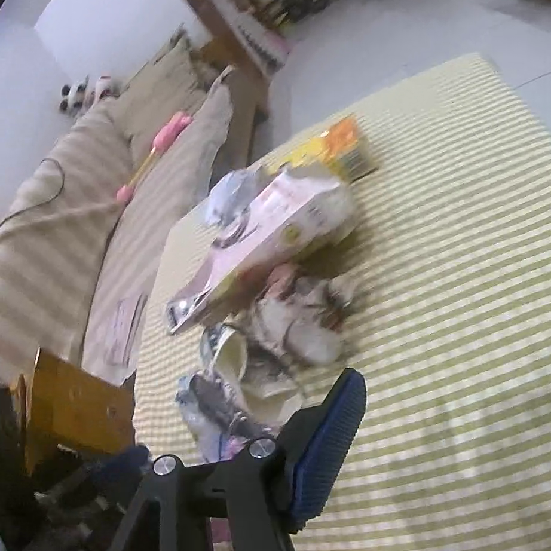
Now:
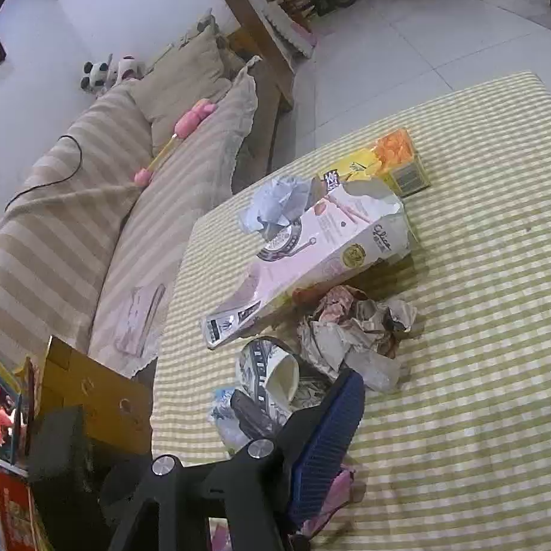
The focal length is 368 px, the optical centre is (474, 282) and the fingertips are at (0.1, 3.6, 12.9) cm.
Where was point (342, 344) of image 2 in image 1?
[284, 319]
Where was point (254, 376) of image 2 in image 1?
[211, 360]
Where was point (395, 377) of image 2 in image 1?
[337, 350]
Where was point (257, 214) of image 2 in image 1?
[213, 208]
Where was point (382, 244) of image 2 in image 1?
[318, 220]
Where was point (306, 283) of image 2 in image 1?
[250, 263]
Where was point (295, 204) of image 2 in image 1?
[245, 194]
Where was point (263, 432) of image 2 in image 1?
[232, 420]
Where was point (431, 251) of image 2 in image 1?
[375, 229]
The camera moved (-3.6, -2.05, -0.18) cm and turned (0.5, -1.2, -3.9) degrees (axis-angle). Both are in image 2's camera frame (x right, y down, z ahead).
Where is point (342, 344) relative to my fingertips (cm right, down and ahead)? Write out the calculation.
Same point in image 1: (284, 319)
Lens distortion: too large to triangulate
Estimated depth ≈ 21.0 cm
Right of the camera ≈ -8.0 cm
Down from the camera ≈ 3.7 cm
Offset = (right, down, depth) - fingertips = (-8.0, 3.7, 21.0) - (0.1, 3.6, 12.9) = (-8.1, 0.1, 8.1) cm
If I closed now, would that point be between the fingertips? no
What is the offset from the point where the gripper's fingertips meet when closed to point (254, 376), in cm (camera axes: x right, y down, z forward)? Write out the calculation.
Same point in image 1: (211, 360)
Lens distortion: too large to triangulate
Estimated depth ≈ 22.0 cm
Right of the camera ≈ -15.5 cm
Down from the camera ≈ 6.6 cm
Offset = (right, down, depth) - fingertips = (-15.5, 6.6, 22.0) - (0.1, 3.6, 12.9) = (-15.6, 3.0, 9.1) cm
If I closed now, would that point be between the fingertips? no
